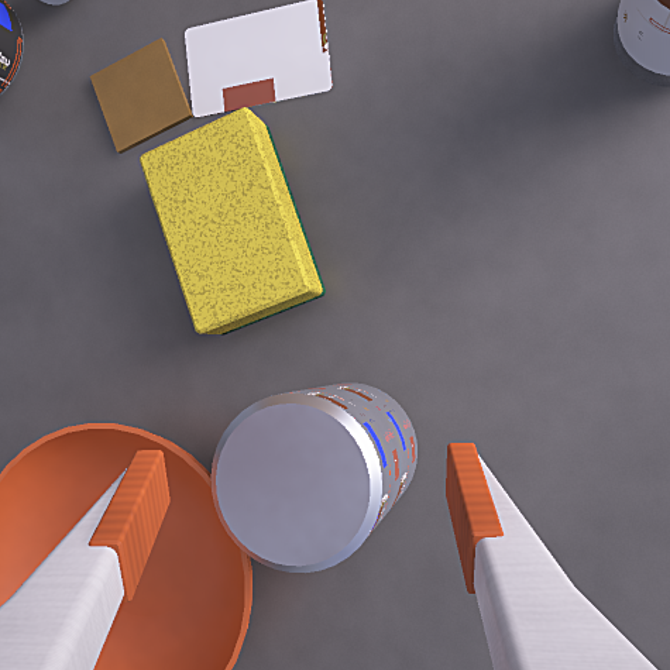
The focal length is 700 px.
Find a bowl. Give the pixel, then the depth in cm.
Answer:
(174, 594), 41.3 cm

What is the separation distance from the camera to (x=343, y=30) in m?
0.400

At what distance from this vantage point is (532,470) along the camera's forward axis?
14.47 inches

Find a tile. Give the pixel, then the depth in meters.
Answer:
(141, 96), 0.426 meters

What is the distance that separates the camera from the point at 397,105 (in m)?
0.391

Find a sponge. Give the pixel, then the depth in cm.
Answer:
(232, 224), 37.8 cm

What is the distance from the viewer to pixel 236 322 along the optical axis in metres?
0.385

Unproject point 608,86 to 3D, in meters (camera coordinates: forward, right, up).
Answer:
(0.363, 0.142, 0.129)

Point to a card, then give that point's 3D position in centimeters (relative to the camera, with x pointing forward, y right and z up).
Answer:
(258, 58), at (41.1, -4.4, 16.1)

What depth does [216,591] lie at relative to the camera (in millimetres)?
403

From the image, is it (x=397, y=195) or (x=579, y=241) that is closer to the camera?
(x=579, y=241)

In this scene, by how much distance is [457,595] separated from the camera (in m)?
0.376

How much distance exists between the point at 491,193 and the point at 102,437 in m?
0.255

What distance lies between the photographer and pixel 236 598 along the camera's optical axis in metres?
0.388

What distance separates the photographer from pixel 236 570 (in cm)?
39.0

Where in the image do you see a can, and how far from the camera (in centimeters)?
(312, 473), 28.4 centimeters

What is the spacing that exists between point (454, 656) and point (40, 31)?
0.448 meters

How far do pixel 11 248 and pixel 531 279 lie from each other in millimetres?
320

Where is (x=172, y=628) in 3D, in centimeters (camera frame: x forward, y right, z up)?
(41.2, -9.5, -17.1)

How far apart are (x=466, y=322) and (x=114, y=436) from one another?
0.205m
